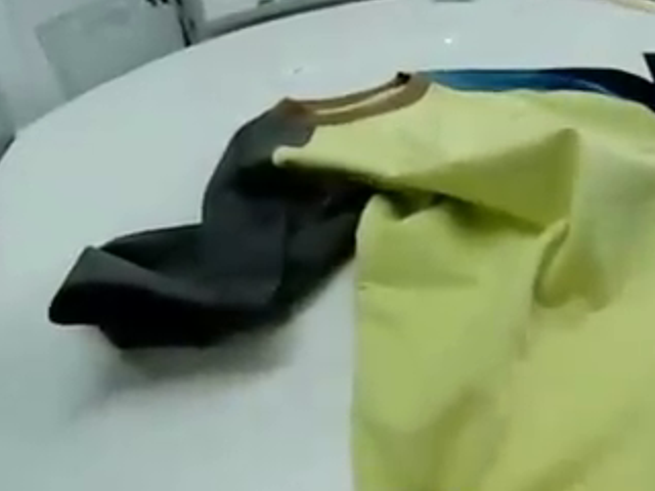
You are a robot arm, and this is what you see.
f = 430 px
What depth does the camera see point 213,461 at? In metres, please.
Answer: 0.140 metres
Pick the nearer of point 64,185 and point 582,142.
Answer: Point 582,142
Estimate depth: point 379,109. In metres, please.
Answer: 0.341 metres
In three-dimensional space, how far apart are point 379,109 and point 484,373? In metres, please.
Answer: 0.257 metres
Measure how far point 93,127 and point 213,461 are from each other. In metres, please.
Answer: 0.573 metres
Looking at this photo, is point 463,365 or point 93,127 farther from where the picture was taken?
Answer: Point 93,127
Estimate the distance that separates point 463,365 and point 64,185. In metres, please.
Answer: 0.433 metres
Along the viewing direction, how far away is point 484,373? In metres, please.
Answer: 0.136 metres
